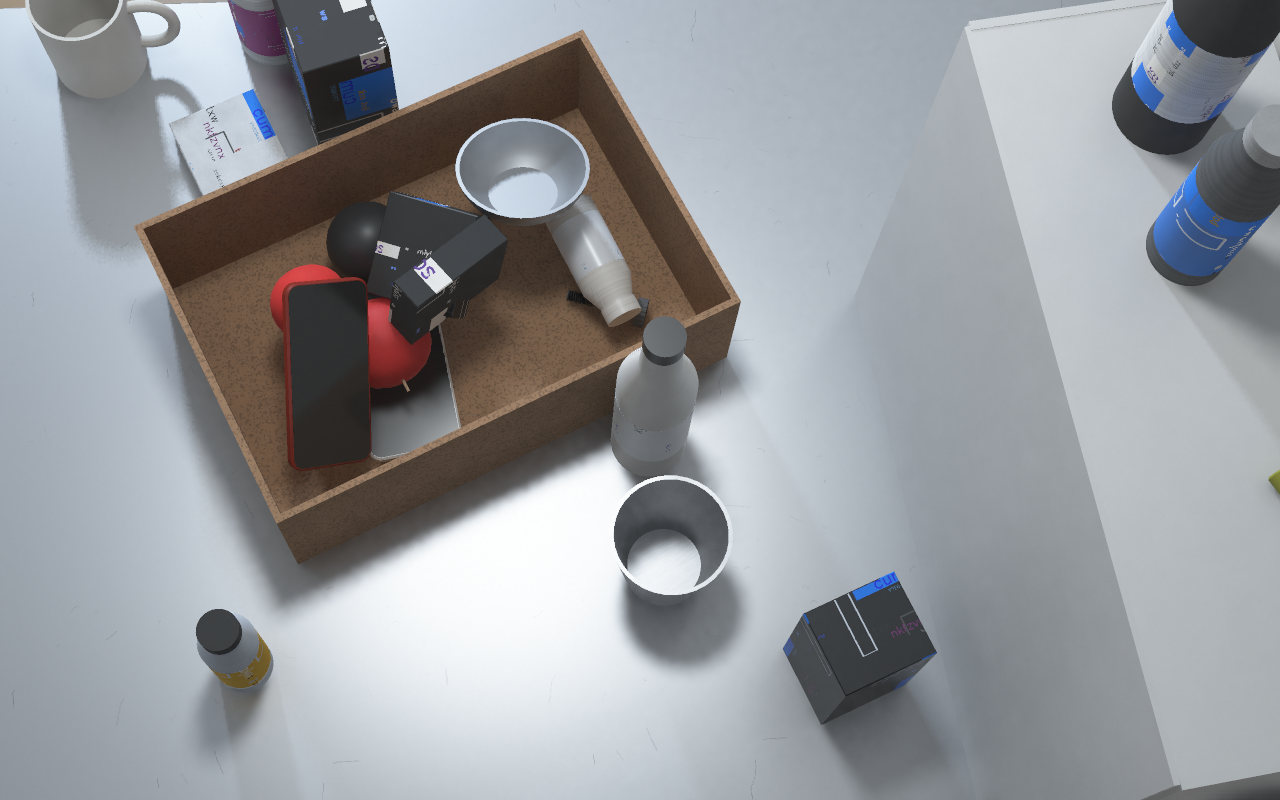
Q1. does the box near [337, 63] sit closer to the lens than the point at [16, 5] does
A1. Yes

Q2. How far from the camera would you say the point at [1194, 390] is? (Unit: metres)
A2. 1.05

Q3. Determine whether the bowl near [522, 171] is positioned farther from the camera than the point at [1038, 256].
A3. Yes

Q4. Determine whether the phone near [327, 372] is positioned at a distance of less than 2 m from the camera.
A4. Yes

Q5. Estimate depth: the point at [278, 407]. (Unit: metres)
A5. 1.47

Q6. Quick one: depth of the point at [897, 77]? (Unit: metres)
A6. 1.60

Q7. distance camera the point at [649, 287]
(Unit: metres)
A7. 1.52

